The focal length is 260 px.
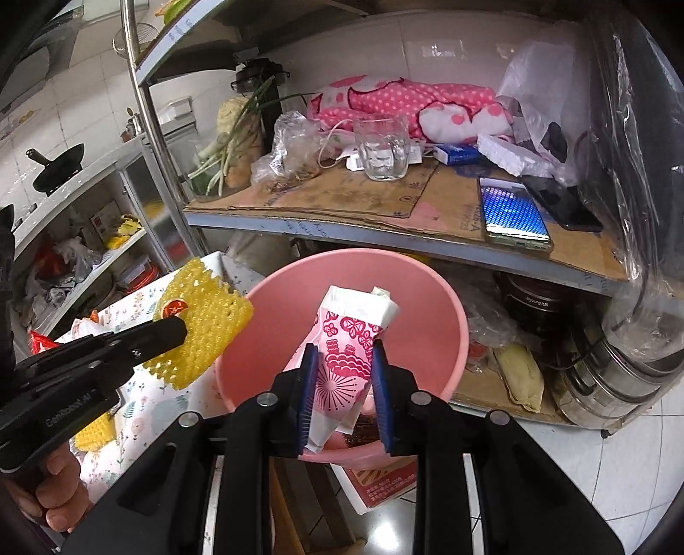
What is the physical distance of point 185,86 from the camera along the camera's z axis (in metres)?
0.733

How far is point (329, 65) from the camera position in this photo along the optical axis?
49.5 cm

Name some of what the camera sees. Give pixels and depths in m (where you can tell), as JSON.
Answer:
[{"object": "pink plastic basin", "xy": [431, 307], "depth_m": 0.249}, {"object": "net", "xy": [209, 328]}, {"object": "phone", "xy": [513, 217], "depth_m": 0.224}, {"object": "glass mug", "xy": [382, 149]}, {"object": "shelf", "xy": [342, 222], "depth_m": 0.319}]

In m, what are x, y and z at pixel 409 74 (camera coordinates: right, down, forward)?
(0.151, -0.471, 0.447)

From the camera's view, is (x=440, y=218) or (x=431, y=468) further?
(x=440, y=218)

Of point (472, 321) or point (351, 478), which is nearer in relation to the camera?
point (351, 478)

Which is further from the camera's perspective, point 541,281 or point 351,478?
point 541,281

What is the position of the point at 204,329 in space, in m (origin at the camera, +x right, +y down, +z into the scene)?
(-0.083, 0.029, 0.140)

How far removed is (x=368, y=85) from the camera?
448 millimetres

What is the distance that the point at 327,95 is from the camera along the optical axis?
0.519 metres

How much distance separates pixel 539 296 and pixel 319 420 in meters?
0.531

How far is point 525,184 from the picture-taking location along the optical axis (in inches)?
11.23

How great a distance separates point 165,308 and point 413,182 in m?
0.333

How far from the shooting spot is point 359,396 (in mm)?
119

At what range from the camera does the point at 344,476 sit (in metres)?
0.313

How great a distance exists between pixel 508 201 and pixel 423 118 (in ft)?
0.894

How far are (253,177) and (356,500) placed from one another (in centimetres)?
52.9

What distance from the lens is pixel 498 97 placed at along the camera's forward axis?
299 millimetres
